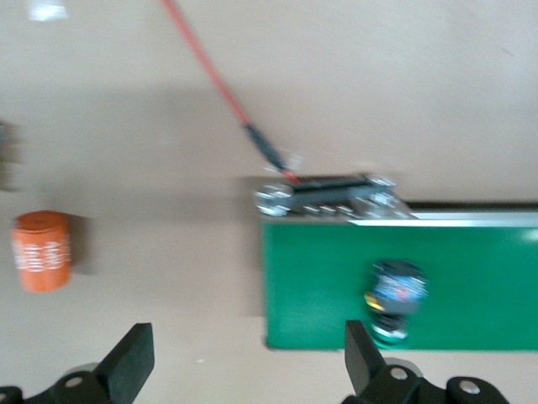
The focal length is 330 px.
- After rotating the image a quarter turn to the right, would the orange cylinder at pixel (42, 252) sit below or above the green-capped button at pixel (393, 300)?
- Above.
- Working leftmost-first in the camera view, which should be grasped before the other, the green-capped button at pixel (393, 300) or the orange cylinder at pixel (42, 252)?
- The orange cylinder.
